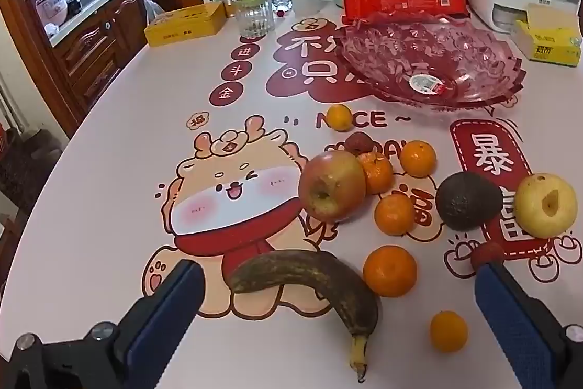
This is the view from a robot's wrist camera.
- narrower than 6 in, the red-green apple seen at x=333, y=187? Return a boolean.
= True
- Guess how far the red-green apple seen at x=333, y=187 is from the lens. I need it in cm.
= 27.8
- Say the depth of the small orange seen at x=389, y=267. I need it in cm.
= 25.3
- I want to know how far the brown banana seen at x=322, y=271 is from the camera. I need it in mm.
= 257
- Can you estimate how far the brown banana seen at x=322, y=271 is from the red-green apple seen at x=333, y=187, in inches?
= 2.9
